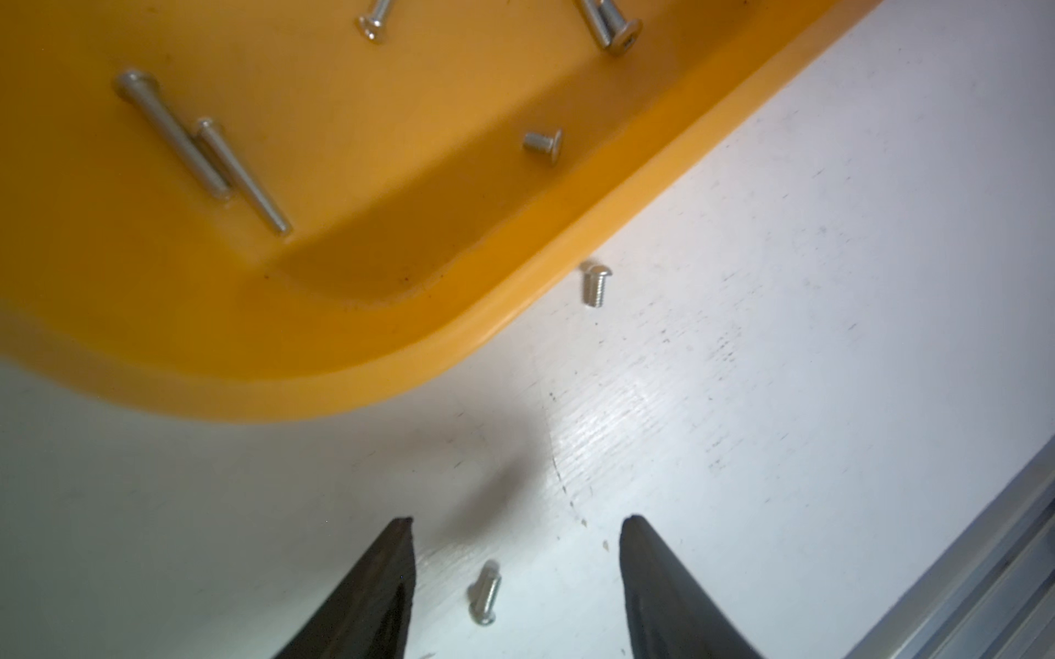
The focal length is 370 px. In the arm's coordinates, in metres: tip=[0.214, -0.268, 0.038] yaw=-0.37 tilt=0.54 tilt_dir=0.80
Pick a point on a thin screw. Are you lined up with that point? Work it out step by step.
Thin screw: pixel (485, 588)
Where the gripper would land: (503, 487)
Gap right in the image ≈ -0.006 m
Gap up in the image ≈ -0.031 m
Image right, in the arm's axes = (cos(yaw), sin(yaw)) = (cos(-0.37), sin(-0.37)) = (0.932, -0.362)
Image up, in the arm's axes = (-sin(yaw), cos(yaw)) = (0.362, 0.932)
Move = gap right × image right + gap up × image up = -0.006 × (0.932, -0.362) + (-0.031) × (0.362, 0.932) = (-0.017, -0.027) m
New position = tip + move = (0.214, -0.268) + (-0.017, -0.027) = (0.197, -0.295) m
Distance to move = √((-0.017)² + (-0.027)²) = 0.032 m
Lined up (within 0.02 m)? 0.032 ≥ 0.02, so no
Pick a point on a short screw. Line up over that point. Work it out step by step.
Short screw: pixel (599, 273)
Where the gripper would land: (503, 487)
Gap right in the image ≈ 0.032 m
Gap up in the image ≈ 0.067 m
Image right, in the arm's axes = (cos(yaw), sin(yaw)) = (cos(-0.37), sin(-0.37)) = (0.932, -0.362)
Image up, in the arm's axes = (-sin(yaw), cos(yaw)) = (0.362, 0.932)
Move = gap right × image right + gap up × image up = 0.032 × (0.932, -0.362) + 0.067 × (0.362, 0.932) = (0.054, 0.051) m
New position = tip + move = (0.214, -0.268) + (0.054, 0.051) = (0.268, -0.217) m
Distance to move = √(0.054² + 0.051²) = 0.074 m
Lined up before the move (within 0.02 m)? 0.074 ≥ 0.02, so no
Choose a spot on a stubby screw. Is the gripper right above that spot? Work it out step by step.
Stubby screw: pixel (624, 28)
Where the gripper would land: (503, 487)
Gap right in the image ≈ 0.040 m
Gap up in the image ≈ 0.145 m
Image right, in the arm's axes = (cos(yaw), sin(yaw)) = (cos(-0.37), sin(-0.37)) = (0.932, -0.362)
Image up, in the arm's axes = (-sin(yaw), cos(yaw)) = (0.362, 0.932)
Move = gap right × image right + gap up × image up = 0.040 × (0.932, -0.362) + 0.145 × (0.362, 0.932) = (0.090, 0.121) m
New position = tip + move = (0.214, -0.268) + (0.090, 0.121) = (0.304, -0.147) m
Distance to move = √(0.090² + 0.121²) = 0.151 m
Lined up (within 0.02 m)? 0.151 ≥ 0.02, so no
